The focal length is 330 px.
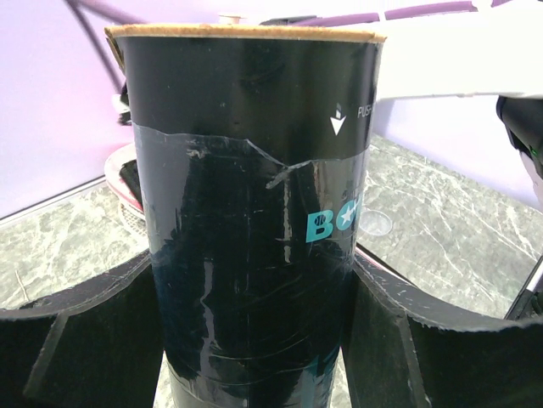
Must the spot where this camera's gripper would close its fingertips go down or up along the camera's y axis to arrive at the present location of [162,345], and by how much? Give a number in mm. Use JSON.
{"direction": "down", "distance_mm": 33}

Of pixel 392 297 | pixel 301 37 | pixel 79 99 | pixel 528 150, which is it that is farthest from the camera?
pixel 79 99

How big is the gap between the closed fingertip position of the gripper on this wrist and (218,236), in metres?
0.073

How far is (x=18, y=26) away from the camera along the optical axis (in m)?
0.511

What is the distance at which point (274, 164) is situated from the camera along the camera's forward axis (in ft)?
0.229

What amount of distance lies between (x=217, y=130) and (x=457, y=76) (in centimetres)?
23.7

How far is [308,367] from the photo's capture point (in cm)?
10.2

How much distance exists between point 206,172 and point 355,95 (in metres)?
0.036

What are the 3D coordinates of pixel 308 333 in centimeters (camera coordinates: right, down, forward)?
(1.1, 3.6, 9.5)

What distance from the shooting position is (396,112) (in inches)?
33.64

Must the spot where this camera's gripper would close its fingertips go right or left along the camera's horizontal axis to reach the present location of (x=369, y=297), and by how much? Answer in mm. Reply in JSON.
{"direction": "right", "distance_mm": 33}

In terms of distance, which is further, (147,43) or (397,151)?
(397,151)

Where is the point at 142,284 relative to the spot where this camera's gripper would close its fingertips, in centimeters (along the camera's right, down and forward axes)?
(-3.4, 0.7, -4.6)

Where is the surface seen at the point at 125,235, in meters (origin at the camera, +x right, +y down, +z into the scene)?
(-0.264, 0.054, 0.605)

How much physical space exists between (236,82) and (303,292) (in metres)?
0.054

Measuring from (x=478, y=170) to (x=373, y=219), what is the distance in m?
0.327

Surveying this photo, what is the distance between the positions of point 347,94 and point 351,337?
0.263ft

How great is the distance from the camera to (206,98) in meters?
0.064

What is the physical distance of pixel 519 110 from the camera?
0.289 m

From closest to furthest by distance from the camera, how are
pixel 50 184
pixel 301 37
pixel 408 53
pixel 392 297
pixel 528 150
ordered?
pixel 301 37, pixel 392 297, pixel 408 53, pixel 528 150, pixel 50 184

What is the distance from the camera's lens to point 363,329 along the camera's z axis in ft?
0.322

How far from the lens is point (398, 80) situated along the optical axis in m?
0.242

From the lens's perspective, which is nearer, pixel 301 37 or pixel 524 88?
pixel 301 37

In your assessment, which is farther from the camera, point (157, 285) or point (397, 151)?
point (397, 151)

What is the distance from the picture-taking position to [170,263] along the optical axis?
8.8 centimetres

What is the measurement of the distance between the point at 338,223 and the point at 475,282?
57.2 cm

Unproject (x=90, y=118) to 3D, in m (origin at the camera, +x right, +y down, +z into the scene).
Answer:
(-0.363, -0.177, 0.665)
